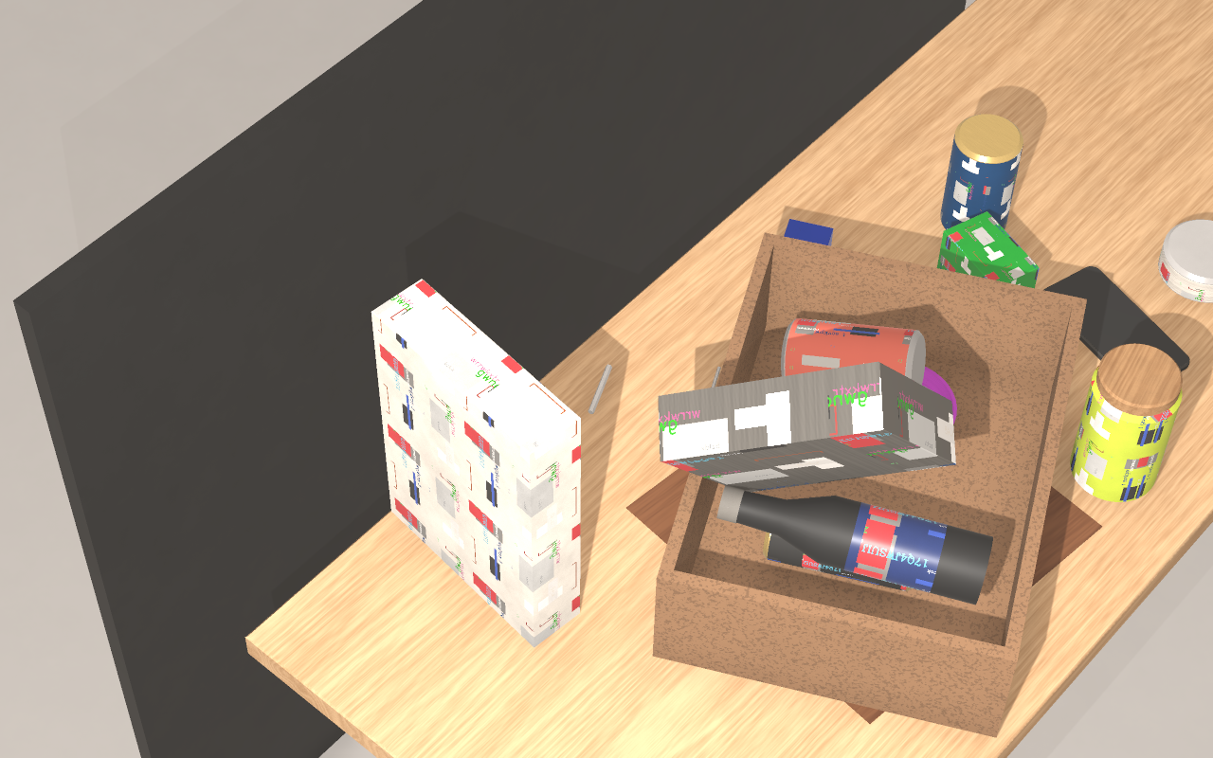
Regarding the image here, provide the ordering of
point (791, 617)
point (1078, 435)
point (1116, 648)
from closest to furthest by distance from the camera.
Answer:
point (791, 617) < point (1078, 435) < point (1116, 648)

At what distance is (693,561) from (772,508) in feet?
0.36

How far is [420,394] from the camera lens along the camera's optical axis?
1.95 m

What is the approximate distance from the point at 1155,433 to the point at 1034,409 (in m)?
0.17

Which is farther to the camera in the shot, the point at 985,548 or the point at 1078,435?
the point at 1078,435

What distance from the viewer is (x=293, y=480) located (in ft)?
7.86

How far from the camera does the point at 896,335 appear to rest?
2162mm

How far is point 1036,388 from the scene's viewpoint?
7.378 feet

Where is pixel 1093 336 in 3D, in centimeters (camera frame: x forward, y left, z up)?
(228.2, -46.5, 4.0)

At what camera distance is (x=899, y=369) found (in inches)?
84.59

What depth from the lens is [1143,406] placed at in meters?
2.06

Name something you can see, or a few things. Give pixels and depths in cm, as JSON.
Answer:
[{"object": "can", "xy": [851, 348], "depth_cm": 216.5}]

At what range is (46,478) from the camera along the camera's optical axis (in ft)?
9.97

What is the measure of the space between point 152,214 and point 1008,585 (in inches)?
31.86

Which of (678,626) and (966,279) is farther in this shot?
(966,279)

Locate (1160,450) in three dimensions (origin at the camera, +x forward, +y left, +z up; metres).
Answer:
(2.119, -0.492, -0.064)

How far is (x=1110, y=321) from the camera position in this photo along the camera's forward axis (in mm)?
2294

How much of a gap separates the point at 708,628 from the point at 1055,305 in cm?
45.3
